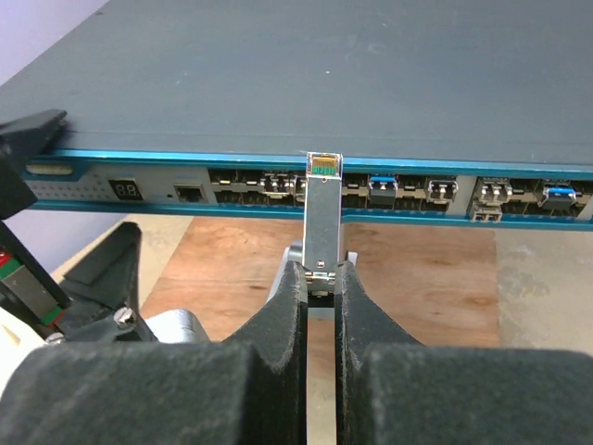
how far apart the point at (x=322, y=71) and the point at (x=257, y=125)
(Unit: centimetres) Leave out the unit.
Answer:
6.9
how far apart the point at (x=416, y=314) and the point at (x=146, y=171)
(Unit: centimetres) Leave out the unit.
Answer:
34.5
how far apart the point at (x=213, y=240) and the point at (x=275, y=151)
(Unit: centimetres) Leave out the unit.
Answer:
41.8
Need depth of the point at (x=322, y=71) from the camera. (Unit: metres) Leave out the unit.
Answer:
0.253
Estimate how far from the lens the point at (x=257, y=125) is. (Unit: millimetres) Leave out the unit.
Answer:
214
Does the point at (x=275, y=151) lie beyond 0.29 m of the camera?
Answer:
no
